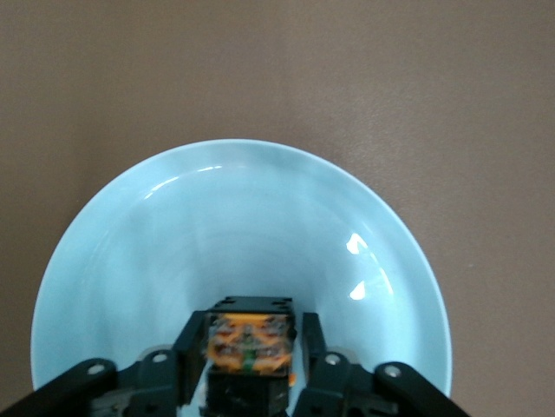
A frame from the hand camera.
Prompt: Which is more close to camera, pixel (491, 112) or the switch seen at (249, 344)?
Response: The switch seen at (249, 344)

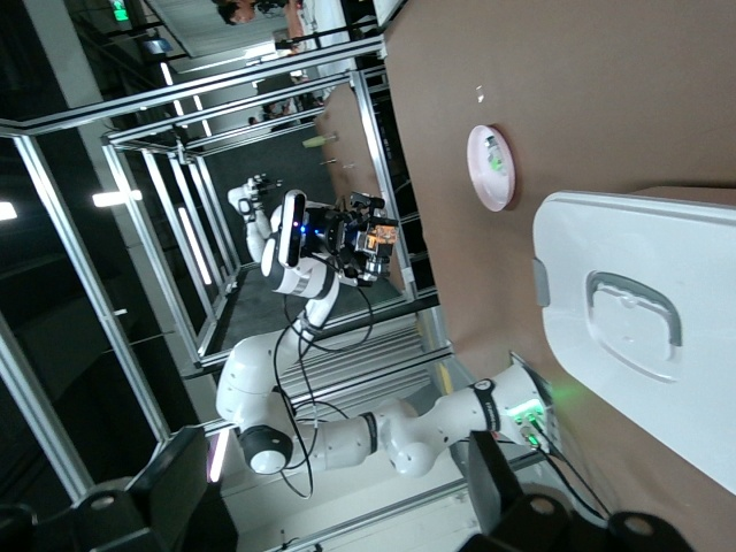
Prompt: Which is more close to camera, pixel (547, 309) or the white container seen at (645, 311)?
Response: The white container seen at (645, 311)

